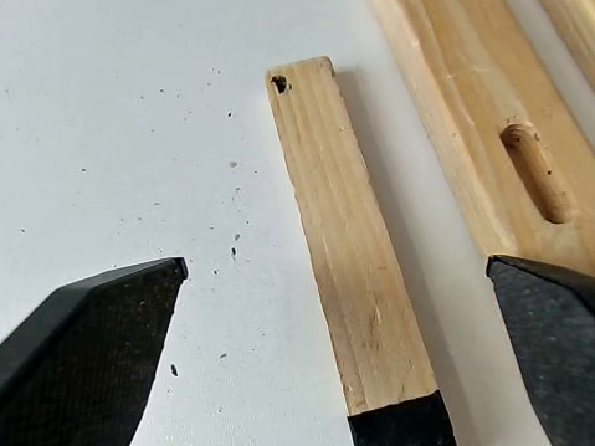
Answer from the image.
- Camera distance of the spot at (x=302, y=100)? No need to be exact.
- 14 cm.
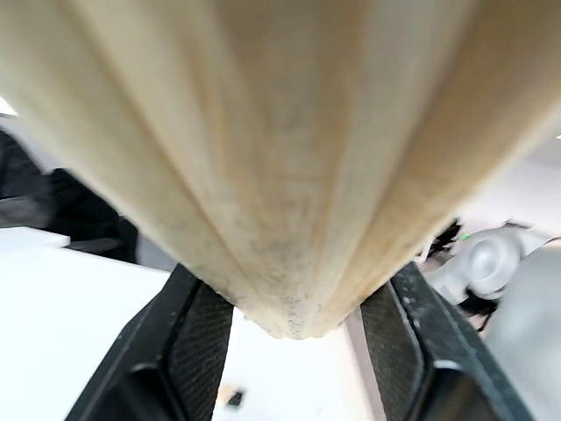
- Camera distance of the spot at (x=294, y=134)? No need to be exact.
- 4 cm.
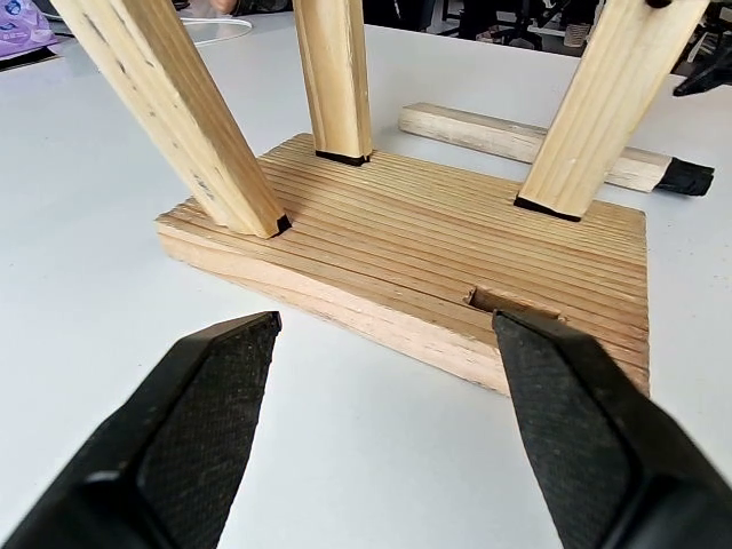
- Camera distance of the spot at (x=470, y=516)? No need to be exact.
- 12 cm.
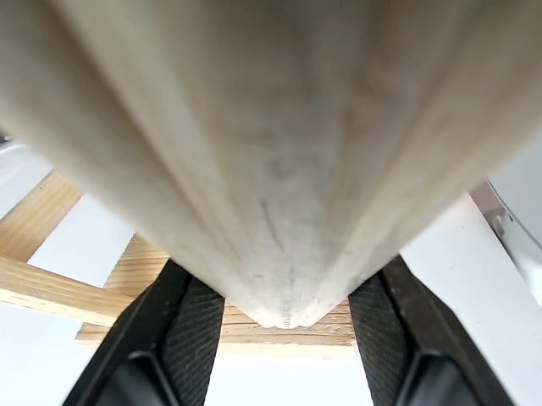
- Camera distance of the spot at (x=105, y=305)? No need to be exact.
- 14 cm.
